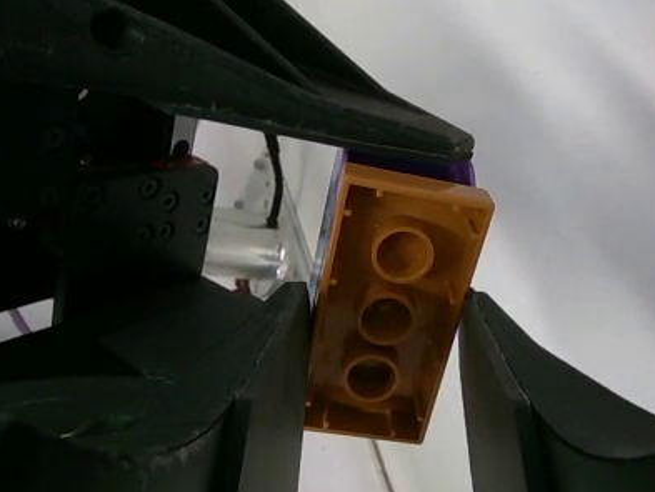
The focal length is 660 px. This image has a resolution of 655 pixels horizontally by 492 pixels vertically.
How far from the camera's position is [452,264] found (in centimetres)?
13.9

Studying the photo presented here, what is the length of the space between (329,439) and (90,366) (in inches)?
15.43

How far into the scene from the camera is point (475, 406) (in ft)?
0.377

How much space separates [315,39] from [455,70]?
0.947 ft

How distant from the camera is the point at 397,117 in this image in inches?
5.79

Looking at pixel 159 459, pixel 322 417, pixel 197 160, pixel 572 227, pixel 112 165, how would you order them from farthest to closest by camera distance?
1. pixel 572 227
2. pixel 197 160
3. pixel 112 165
4. pixel 322 417
5. pixel 159 459

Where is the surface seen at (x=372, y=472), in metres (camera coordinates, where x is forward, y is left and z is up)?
(0.476, -0.033, -0.161)

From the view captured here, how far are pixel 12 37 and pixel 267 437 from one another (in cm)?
8.7

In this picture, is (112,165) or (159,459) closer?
(159,459)

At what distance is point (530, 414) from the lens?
76 millimetres

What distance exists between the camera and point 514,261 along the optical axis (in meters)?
0.375

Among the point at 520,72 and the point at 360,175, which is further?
the point at 520,72

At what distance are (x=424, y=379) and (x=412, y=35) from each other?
1.290ft

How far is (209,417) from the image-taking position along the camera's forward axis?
7.7 centimetres

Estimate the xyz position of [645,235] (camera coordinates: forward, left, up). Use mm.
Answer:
(300, -152, 5)

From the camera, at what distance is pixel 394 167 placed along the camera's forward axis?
150mm

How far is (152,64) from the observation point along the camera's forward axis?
134mm

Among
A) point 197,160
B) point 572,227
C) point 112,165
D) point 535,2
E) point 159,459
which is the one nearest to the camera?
point 159,459

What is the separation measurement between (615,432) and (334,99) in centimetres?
9.9

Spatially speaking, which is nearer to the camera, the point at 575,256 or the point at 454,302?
the point at 454,302

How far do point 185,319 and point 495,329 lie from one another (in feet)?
0.346

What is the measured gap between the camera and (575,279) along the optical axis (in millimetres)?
335

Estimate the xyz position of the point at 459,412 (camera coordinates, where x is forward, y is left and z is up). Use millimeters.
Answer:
(404, -82, -102)
